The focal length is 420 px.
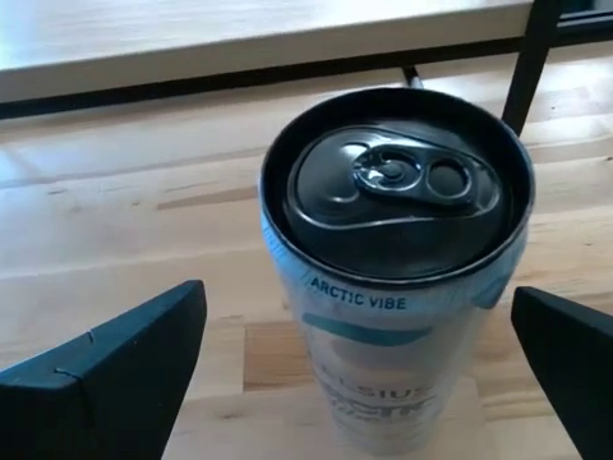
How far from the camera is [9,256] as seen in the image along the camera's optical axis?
29.9 cm

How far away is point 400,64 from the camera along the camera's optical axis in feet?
1.24

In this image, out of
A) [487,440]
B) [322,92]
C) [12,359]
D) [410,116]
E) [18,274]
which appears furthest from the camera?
[322,92]

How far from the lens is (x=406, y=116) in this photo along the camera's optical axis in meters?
0.11

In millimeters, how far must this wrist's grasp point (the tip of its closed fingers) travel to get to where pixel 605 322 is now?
52

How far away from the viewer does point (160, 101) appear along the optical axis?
392 millimetres

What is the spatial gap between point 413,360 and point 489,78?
32.8 centimetres

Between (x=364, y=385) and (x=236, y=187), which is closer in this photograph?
(x=364, y=385)

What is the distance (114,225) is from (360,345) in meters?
0.26

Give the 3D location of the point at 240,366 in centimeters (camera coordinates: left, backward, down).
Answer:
(3.5, -22.7, 7.4)

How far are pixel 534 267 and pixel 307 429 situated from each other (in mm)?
158

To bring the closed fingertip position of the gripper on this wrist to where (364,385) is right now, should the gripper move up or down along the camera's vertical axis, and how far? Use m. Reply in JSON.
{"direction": "down", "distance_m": 0.025}

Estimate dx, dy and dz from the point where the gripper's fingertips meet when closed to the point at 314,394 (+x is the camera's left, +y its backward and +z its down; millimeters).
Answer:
(12, -104, 65)

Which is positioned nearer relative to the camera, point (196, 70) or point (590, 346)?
point (590, 346)

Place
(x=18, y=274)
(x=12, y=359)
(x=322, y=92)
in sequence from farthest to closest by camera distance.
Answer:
1. (x=322, y=92)
2. (x=18, y=274)
3. (x=12, y=359)

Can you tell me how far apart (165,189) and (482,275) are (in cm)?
27.7

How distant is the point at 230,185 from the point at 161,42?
167 millimetres

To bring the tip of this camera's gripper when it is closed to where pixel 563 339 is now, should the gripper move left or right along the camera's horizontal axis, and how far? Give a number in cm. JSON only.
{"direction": "right", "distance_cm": 3.9}

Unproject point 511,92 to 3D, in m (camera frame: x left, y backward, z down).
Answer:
(-0.083, -0.164, -0.056)

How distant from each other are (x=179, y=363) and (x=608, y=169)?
30.8 cm

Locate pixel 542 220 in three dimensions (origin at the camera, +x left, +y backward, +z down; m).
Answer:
(-0.151, -0.257, -0.006)

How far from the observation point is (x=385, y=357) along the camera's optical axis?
0.10 m

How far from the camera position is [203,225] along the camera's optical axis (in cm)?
29.2

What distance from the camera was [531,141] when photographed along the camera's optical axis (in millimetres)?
300

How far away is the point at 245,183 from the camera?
312mm

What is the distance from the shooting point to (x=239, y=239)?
0.920 feet
